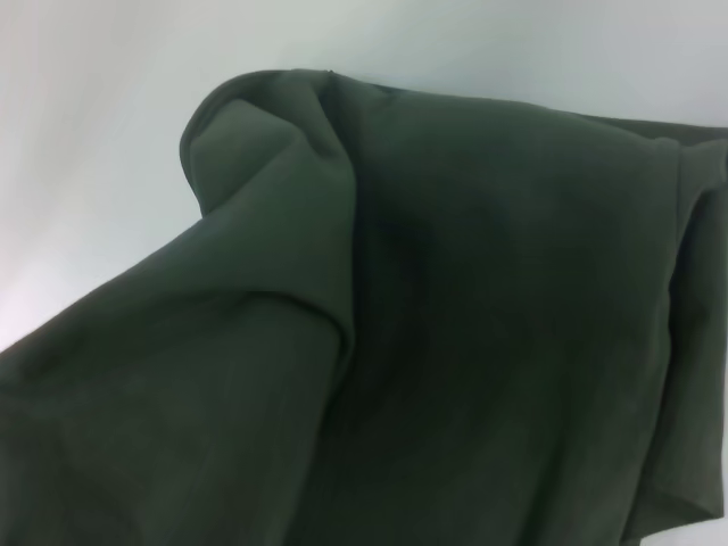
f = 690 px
The image puts point 378,59 at a depth of 0.348 meters.
Between point 577,299 and point 122,246, the one that comes first in depth is point 577,299.
Point 121,121 sits deeper in the scene than point 579,61, by 0.150 meters.
